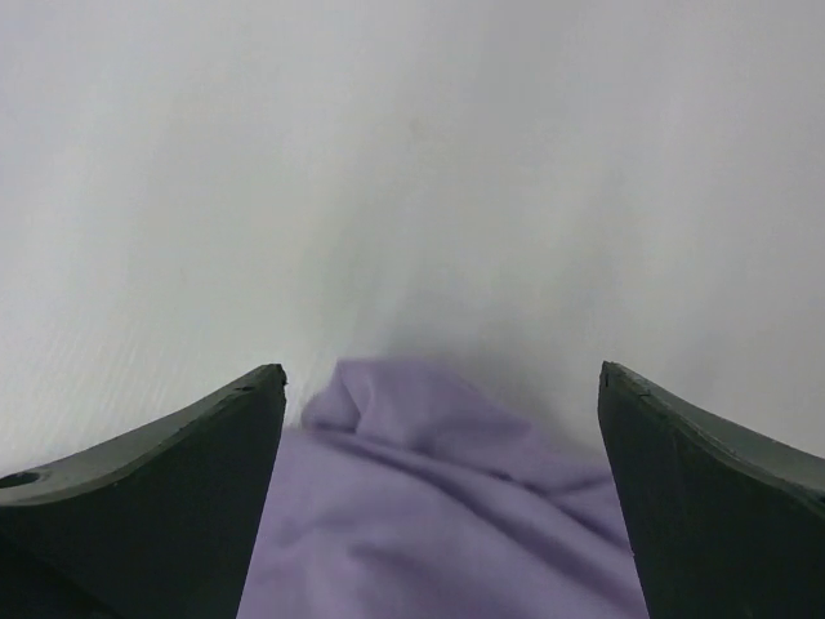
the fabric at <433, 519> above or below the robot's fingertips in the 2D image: below
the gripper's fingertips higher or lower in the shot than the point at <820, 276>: lower
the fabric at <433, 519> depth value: 25 centimetres
